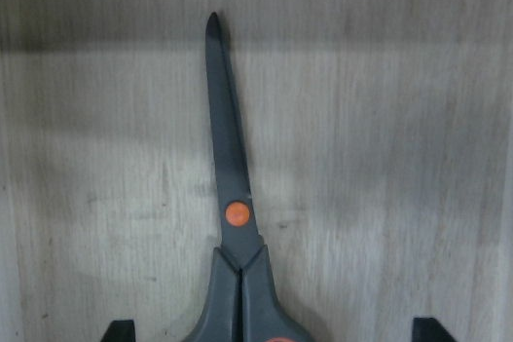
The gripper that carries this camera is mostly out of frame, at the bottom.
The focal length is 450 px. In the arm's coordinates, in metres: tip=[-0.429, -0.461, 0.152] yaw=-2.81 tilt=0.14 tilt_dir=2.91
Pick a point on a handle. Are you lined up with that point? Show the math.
Handle: at (268, 325)
Where the gripper would land: (256, 292)
Gap right in the picture ≈ 0.005 m
Gap up in the picture ≈ -0.014 m
Picture right, in the arm's axes = (cos(yaw), sin(yaw)) = (cos(-2.81), sin(-2.81)) = (-0.946, -0.326)
Picture up, in the arm's axes = (-sin(yaw), cos(yaw)) = (0.326, -0.946)
Move = gap right × picture right + gap up × picture up = 0.005 × (-0.946, -0.326) + (-0.014) × (0.326, -0.946) = (-0.009, 0.012) m
Goal = tip + move = (-0.429, -0.461) + (-0.009, 0.012) = (-0.438, -0.449) m
Distance to move = √((-0.009)² + 0.012²) = 0.015 m
Lined up (within 0.02 m)? 0.015 < 0.02, so yes
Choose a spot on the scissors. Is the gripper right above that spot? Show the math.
Scissors: at (242, 321)
Where the gripper would land: (256, 292)
Gap right in the picture ≈ -0.006 m
Gap up in the picture ≈ -0.013 m
Picture right, in the arm's axes = (cos(yaw), sin(yaw)) = (cos(-2.81), sin(-2.81)) = (-0.946, -0.326)
Picture up, in the arm's axes = (-sin(yaw), cos(yaw)) = (0.326, -0.946)
Move = gap right × picture right + gap up × picture up = -0.006 × (-0.946, -0.326) + (-0.013) × (0.326, -0.946) = (0.001, 0.014) m
Goal = tip + move = (-0.429, -0.461) + (0.001, 0.014) = (-0.428, -0.447) m
Distance to move = √(0.001² + 0.014²) = 0.014 m
Lined up (within 0.02 m)? 0.014 < 0.02, so yes
